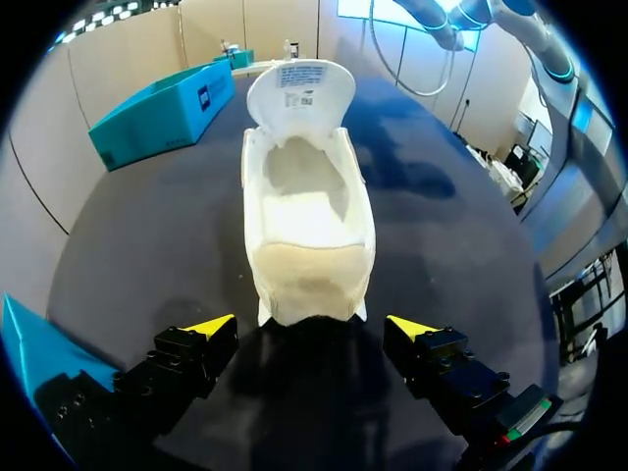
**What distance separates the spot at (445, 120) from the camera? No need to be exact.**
66 in.

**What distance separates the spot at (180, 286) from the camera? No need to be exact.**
7 in.

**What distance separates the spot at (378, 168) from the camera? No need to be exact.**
12 in.

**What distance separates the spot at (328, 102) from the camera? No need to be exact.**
6 in.

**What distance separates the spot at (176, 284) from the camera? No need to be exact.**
7 in.

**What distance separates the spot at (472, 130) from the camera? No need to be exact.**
65 in.

